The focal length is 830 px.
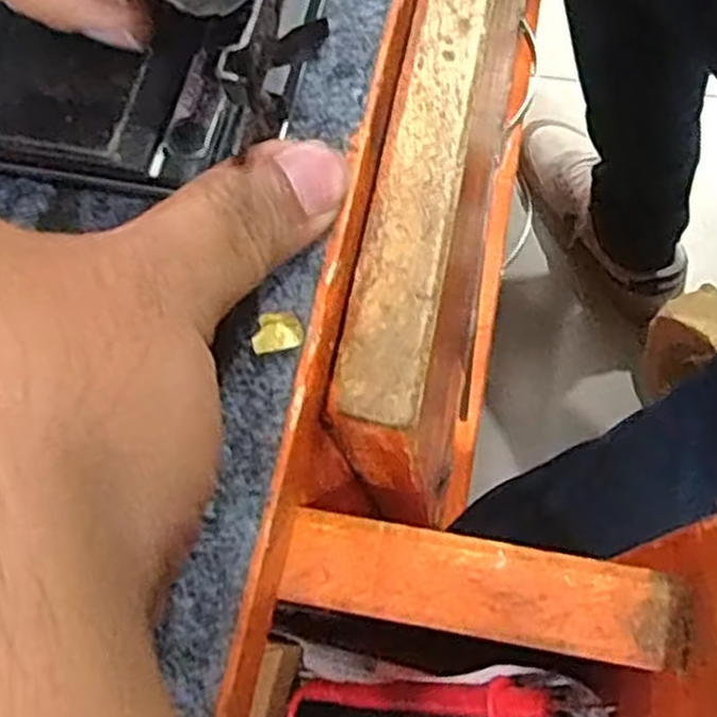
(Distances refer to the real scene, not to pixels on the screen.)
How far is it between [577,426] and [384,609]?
77.9 cm

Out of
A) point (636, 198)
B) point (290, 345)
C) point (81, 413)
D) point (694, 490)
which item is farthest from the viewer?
point (636, 198)

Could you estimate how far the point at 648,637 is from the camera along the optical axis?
16.0cm

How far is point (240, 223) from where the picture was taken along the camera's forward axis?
14.4 cm

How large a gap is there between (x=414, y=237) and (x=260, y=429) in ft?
0.16

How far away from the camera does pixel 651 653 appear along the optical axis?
6.28 inches

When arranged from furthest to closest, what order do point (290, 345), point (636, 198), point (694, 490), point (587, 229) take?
1. point (587, 229)
2. point (636, 198)
3. point (694, 490)
4. point (290, 345)

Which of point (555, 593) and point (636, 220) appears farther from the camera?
point (636, 220)

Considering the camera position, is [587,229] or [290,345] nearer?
[290,345]

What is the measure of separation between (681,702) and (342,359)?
92 mm

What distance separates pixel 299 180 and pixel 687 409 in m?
0.30

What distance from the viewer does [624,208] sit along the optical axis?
0.76 m

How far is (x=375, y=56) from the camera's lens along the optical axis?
0.587ft

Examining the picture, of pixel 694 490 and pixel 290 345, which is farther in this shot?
pixel 694 490

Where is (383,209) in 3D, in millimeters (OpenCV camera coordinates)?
(5, -31, 171)

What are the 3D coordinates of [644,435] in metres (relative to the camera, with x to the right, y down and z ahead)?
(0.142, 0.037, 0.406)

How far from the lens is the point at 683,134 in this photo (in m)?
0.72

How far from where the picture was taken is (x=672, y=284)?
857 millimetres

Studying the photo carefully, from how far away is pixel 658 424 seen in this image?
15.93 inches

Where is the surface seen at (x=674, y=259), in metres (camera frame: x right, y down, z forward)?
(0.340, -0.107, 0.861)

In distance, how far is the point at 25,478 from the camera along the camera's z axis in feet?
0.24

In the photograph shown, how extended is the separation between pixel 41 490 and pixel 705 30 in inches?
27.06

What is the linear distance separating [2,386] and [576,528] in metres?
0.34
